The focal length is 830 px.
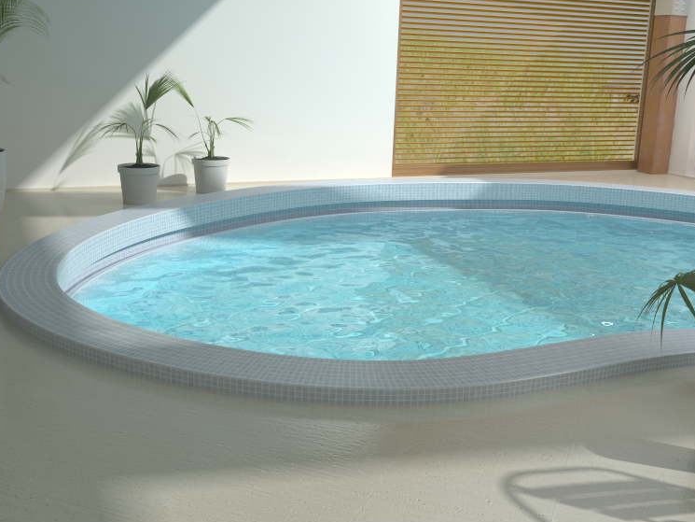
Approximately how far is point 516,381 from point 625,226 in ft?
19.7

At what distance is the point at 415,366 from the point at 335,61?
6470 mm

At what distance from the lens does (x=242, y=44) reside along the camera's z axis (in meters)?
9.25

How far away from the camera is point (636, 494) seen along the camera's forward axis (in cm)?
303

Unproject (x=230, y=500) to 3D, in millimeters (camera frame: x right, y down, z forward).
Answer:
(-404, 831, 2887)

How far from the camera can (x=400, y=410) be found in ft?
12.0

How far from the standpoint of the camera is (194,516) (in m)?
2.78

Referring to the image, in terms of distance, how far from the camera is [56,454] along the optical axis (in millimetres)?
3170

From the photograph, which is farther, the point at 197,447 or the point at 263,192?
the point at 263,192

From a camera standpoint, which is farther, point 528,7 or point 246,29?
point 528,7

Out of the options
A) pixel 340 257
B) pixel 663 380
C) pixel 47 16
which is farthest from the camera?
pixel 47 16

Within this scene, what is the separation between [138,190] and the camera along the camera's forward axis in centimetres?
809

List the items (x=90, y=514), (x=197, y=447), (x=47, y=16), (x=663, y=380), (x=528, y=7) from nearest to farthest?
(x=90, y=514), (x=197, y=447), (x=663, y=380), (x=47, y=16), (x=528, y=7)

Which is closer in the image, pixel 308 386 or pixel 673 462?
pixel 673 462

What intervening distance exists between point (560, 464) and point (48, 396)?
221cm

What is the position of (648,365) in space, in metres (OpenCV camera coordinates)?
(1.53, 0.53, 4.21)

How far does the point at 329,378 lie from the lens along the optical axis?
3.78m

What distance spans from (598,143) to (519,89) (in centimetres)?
196

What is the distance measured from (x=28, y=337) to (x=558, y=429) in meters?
2.74

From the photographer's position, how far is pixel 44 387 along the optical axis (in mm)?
3767

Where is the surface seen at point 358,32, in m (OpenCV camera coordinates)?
(0.13, -2.72, 9.78)

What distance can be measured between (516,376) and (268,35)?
256 inches

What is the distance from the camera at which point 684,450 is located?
3.38m
